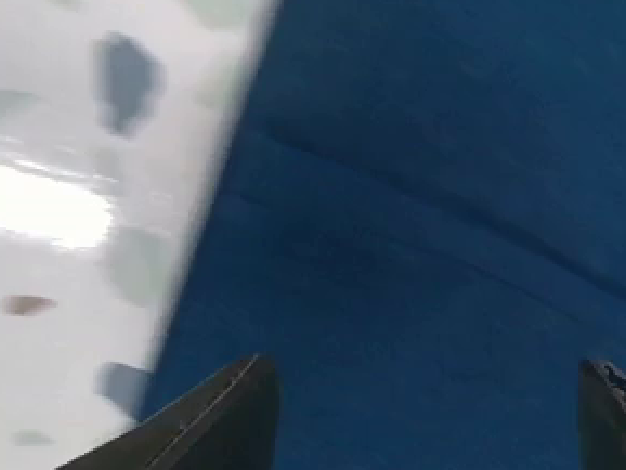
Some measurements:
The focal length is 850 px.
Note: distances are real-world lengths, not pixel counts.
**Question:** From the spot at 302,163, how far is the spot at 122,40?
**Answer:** ~4.7 cm.

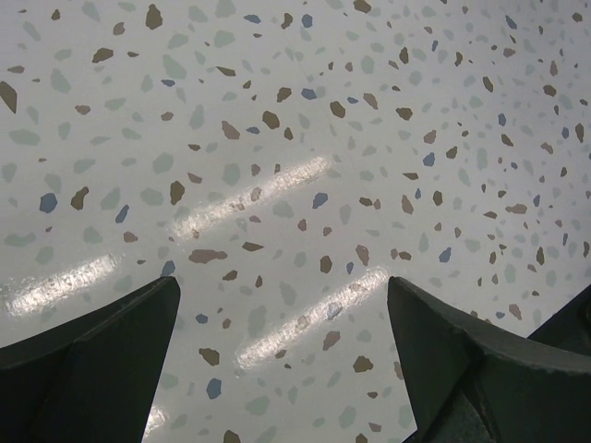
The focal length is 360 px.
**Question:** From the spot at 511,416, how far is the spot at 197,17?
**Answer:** ~38.0 cm.

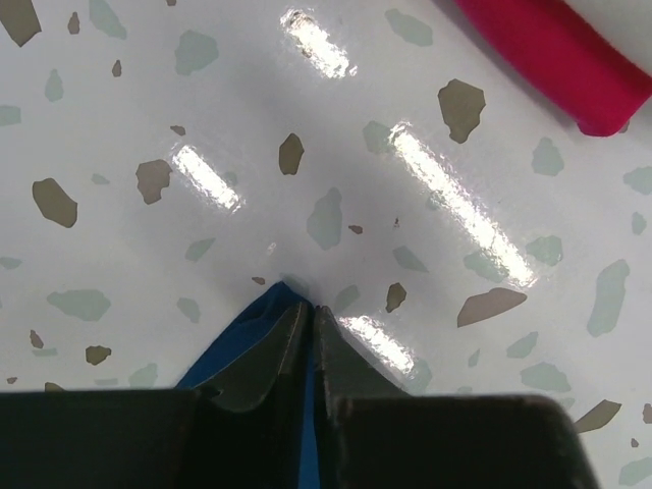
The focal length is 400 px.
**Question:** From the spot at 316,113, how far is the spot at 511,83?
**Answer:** ~6.4 cm.

